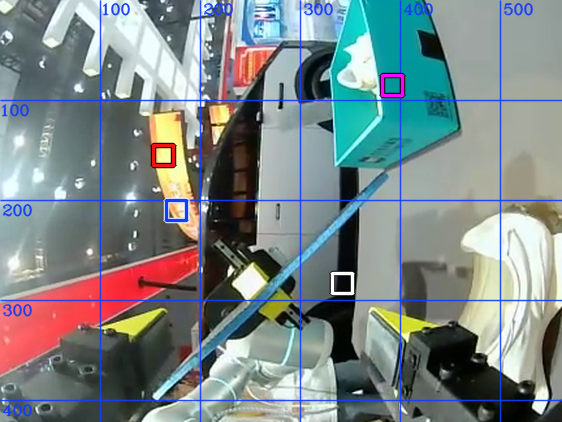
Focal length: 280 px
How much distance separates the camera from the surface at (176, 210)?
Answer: 6.76 m
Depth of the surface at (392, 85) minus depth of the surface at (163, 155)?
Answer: -6.30 m
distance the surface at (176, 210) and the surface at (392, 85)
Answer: 7.01 m
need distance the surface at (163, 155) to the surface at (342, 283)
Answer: 5.89 m
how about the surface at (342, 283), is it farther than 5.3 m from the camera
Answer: no
